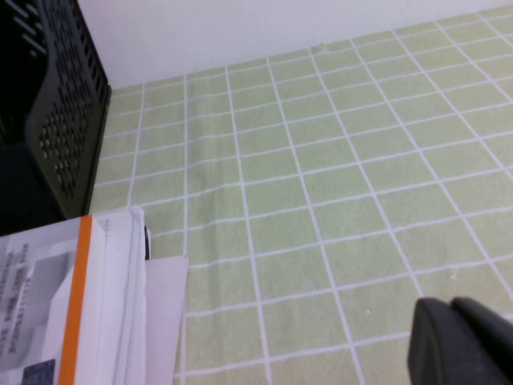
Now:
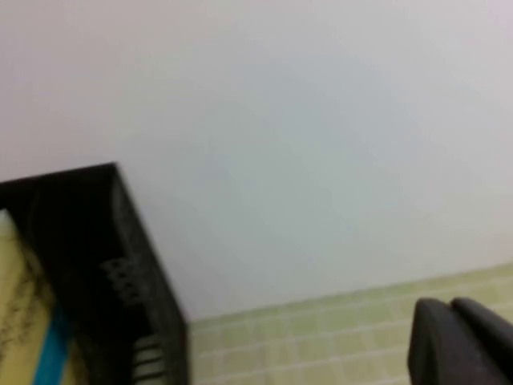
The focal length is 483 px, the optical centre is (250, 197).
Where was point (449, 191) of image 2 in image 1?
out of view
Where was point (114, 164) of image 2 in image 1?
out of view
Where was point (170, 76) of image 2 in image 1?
out of view
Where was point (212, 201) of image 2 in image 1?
out of view
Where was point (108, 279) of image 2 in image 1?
out of view
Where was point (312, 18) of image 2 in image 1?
out of view
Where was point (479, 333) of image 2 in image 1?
on the gripper
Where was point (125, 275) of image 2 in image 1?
out of view
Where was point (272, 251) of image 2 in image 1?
out of view
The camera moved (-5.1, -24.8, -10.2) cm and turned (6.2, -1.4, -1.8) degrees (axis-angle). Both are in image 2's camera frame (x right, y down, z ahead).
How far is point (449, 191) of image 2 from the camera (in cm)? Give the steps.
Match in image 1: out of view, so can't triangulate
Estimated depth ≈ 56.0 cm
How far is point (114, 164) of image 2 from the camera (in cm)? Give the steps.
Match in image 1: out of view, so can't triangulate
Estimated depth ≈ 48.6 cm
